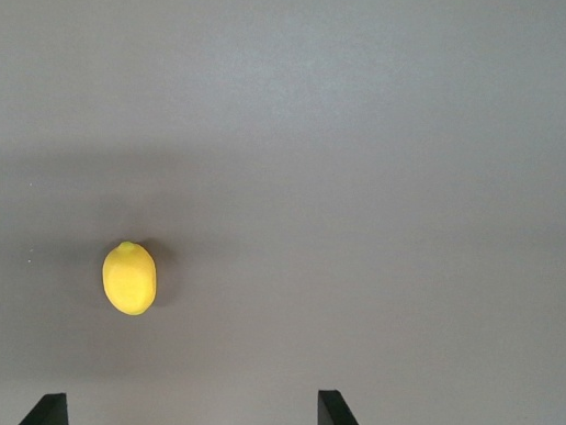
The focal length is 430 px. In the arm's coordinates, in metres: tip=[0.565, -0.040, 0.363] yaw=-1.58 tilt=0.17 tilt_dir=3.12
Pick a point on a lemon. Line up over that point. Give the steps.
Lemon: pixel (128, 265)
Where the gripper would land: (209, 208)
Gap right in the image ≈ -0.091 m
Gap up in the image ≈ -0.055 m
Image right, in the arm's axes = (cos(yaw), sin(yaw)) = (cos(-1.58), sin(-1.58)) = (-0.009, -1.000)
Image up, in the arm's axes = (-sin(yaw), cos(yaw)) = (1.000, -0.009)
Move = gap right × image right + gap up × image up = -0.091 × (-0.009, -1.000) + (-0.055) × (1.000, -0.009) = (-0.054, 0.091) m
New position = tip + move = (0.565, -0.040) + (-0.054, 0.091) = (0.511, 0.051) m
Distance to move = √((-0.054)² + 0.091²) = 0.106 m
Lined up already (within 0.02 m)? 0.106 ≥ 0.02, so no
